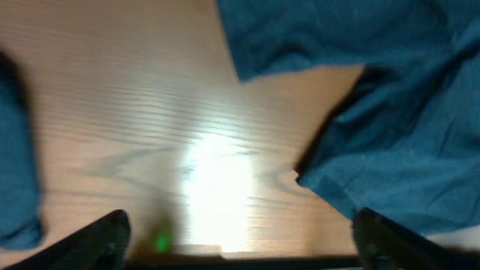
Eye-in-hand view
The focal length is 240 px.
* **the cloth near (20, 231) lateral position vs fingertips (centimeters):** 26 to the left
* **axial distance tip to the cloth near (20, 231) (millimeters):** 131
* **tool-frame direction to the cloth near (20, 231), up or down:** down
